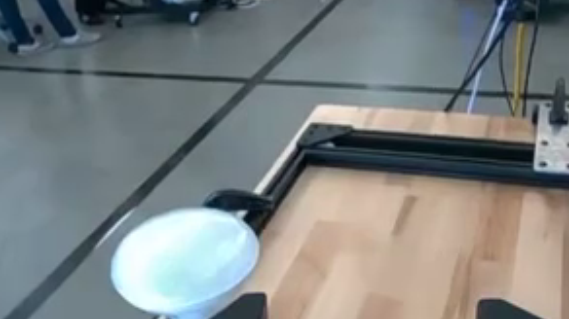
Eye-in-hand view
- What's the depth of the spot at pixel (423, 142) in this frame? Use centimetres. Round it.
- 82 cm
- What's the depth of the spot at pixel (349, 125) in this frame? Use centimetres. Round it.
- 89 cm
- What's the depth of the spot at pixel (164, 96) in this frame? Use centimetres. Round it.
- 333 cm
